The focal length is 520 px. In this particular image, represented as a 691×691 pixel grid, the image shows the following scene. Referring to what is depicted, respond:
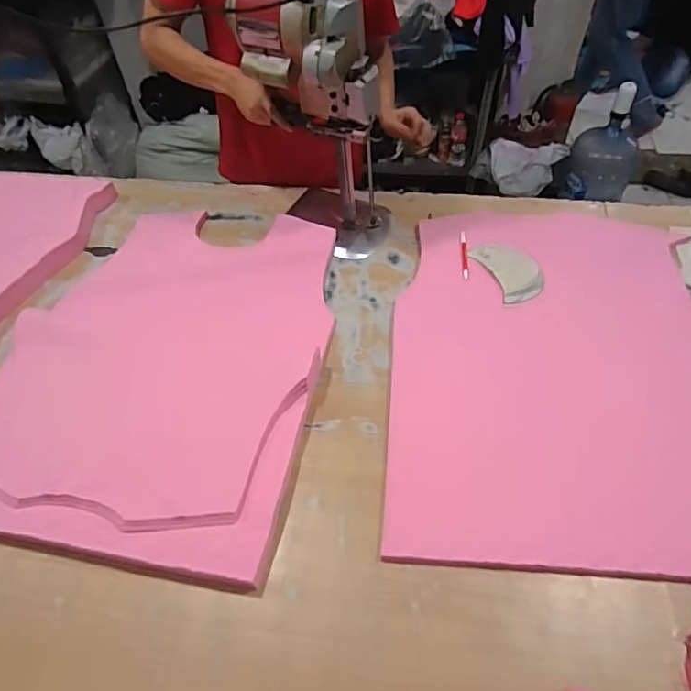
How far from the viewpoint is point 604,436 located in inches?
31.84

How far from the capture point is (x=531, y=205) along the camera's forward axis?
1.182m

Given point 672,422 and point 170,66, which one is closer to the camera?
point 672,422

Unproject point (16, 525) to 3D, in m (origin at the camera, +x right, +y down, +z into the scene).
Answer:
(-0.470, 0.257, 0.764)

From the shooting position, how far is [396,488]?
2.618 feet

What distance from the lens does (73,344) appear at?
3.132 ft

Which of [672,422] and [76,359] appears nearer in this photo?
[672,422]

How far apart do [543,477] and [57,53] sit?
218.1 cm

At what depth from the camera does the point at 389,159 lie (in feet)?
7.377

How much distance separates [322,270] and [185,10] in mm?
556

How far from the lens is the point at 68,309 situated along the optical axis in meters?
1.038

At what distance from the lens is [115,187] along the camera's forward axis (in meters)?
1.284

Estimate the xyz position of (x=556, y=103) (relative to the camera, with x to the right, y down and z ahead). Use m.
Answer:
(0.934, -1.073, 2.276)

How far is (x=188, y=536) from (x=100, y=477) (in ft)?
0.570

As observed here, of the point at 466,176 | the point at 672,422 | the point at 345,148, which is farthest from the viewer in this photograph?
the point at 466,176

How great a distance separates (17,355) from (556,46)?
2.223m

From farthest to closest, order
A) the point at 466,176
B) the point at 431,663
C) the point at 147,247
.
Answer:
the point at 466,176
the point at 147,247
the point at 431,663

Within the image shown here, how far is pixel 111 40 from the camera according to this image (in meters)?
2.104

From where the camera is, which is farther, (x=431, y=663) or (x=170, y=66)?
(x=170, y=66)

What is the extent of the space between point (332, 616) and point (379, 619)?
63mm

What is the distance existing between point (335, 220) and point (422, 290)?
10.94 inches

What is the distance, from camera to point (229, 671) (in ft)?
2.184

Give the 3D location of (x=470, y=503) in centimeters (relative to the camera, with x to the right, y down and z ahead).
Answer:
(18.4, 23.2, 76.8)
